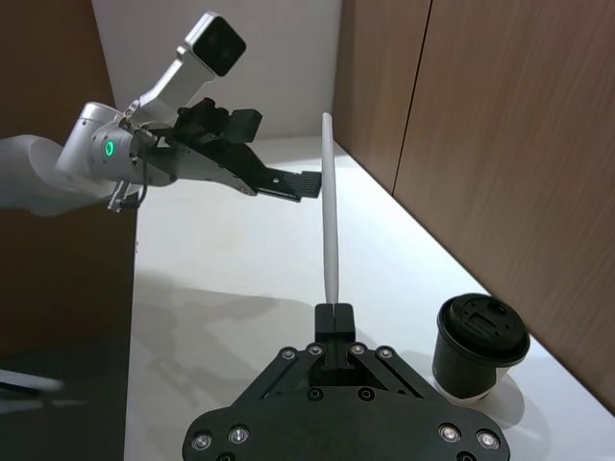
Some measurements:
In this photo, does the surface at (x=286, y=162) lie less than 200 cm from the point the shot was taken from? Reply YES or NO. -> YES.
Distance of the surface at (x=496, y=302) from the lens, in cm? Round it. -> It's about 40 cm away.
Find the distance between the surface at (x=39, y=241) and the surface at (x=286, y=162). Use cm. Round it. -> About 72 cm.
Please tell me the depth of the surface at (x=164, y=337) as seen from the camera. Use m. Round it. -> It's about 0.47 m away.
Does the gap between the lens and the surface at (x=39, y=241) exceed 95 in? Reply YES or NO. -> NO.
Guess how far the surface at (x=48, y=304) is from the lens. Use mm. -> Maybe 1167 mm.
